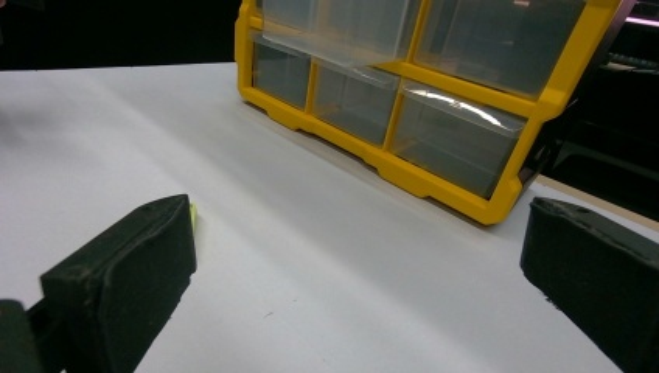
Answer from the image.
Input: Are the camera and the organizer near (420, 86) less than 20 centimetres apart?
Output: Nope.
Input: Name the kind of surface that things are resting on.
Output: A smooth white tabletop.
Input: Which one is deeper in the image, the point at (459, 50) or the point at (451, 292)?
Output: The point at (459, 50).
Input: Range to the point at (456, 101), in cm?
Output: ~29.7 centimetres.
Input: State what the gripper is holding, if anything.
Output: The gripper isn't holding anything; its two dark fingers are wide apart with nothing between them.
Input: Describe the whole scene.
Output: A yellow-framed organizer with clear plastic drawers stands on a white tabletop, with one of its upper drawers pulled partly open. Two dark gripper fingers reach in from the left and right edges, and a small yellow-green object is mostly hidden behind the left one. The background beyond the table is dark.
